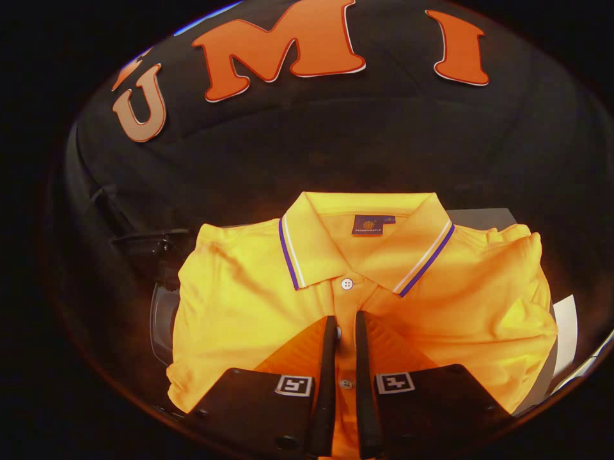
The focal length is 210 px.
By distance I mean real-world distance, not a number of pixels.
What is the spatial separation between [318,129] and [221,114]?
27.7cm

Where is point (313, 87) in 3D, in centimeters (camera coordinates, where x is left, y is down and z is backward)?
(0.6, -37.7, -36.6)

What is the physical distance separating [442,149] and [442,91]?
20.6 centimetres

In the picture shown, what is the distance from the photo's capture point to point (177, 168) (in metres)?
0.596

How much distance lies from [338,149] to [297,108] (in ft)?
0.563

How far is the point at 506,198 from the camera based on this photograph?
519 mm

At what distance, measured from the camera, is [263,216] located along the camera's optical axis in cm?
76.0

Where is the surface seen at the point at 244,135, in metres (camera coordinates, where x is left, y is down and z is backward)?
(0.185, -0.291, -0.491)

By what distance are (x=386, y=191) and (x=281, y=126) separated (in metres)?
0.393

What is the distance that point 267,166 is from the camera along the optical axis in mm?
572

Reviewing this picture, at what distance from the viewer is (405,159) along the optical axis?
50.2 cm

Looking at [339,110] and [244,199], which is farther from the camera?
[244,199]

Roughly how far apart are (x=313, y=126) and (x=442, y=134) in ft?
1.153

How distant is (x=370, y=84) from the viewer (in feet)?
1.111

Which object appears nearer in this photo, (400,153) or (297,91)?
(297,91)

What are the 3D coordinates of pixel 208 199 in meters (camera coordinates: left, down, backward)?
(0.381, -0.132, -0.710)

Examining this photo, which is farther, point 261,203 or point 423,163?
point 261,203

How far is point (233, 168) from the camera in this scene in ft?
1.922

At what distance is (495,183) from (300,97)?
0.718 m

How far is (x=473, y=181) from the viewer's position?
0.508 metres

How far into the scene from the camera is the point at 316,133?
1.553 ft
